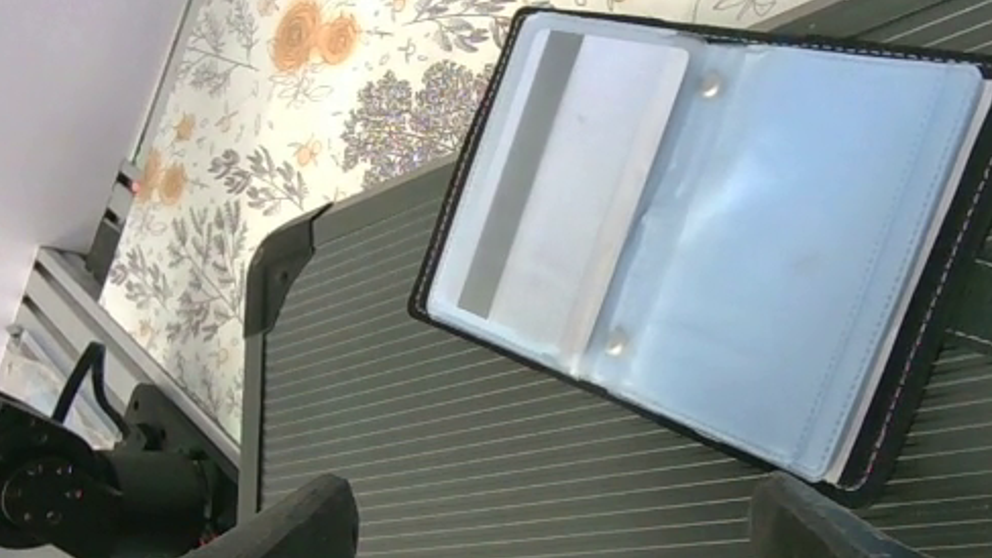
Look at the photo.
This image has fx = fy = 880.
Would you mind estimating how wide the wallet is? Just about 9.8 cm.
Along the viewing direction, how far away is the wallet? Roughly 21.9 cm.
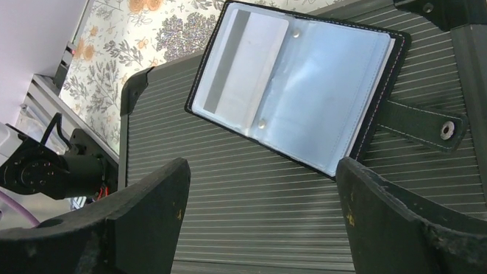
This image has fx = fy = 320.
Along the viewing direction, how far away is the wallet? Roughly 22.6 cm.
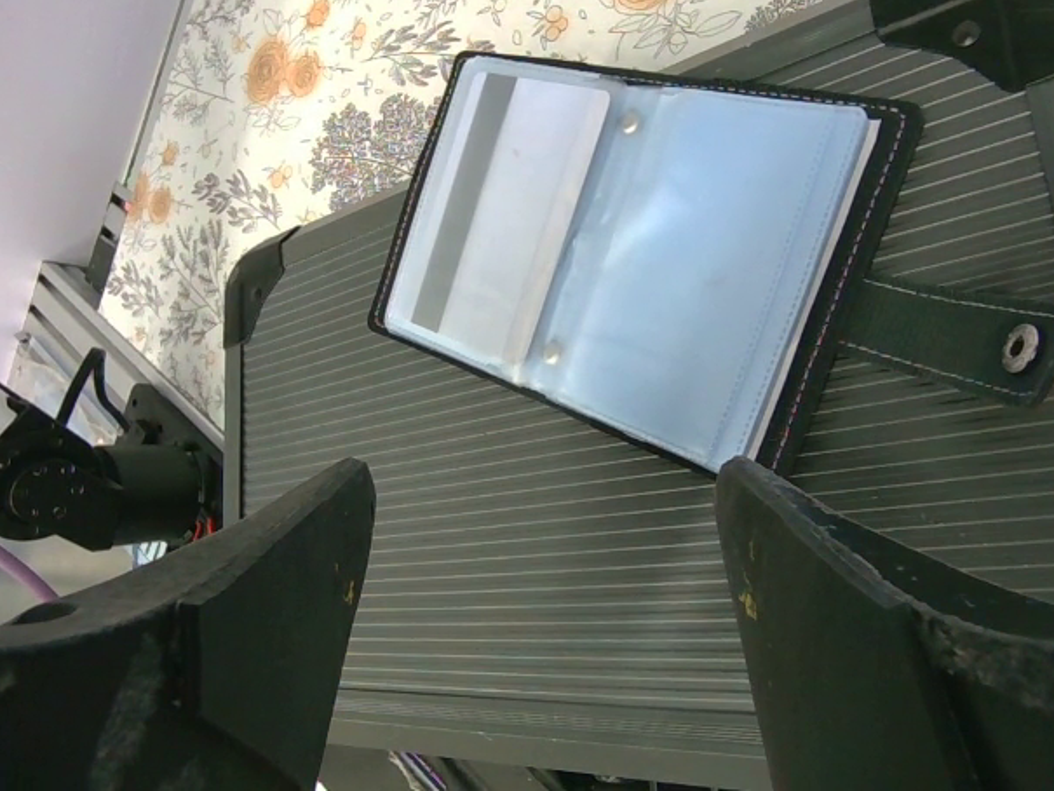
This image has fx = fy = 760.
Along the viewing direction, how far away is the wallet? Roughly 21.1 cm.
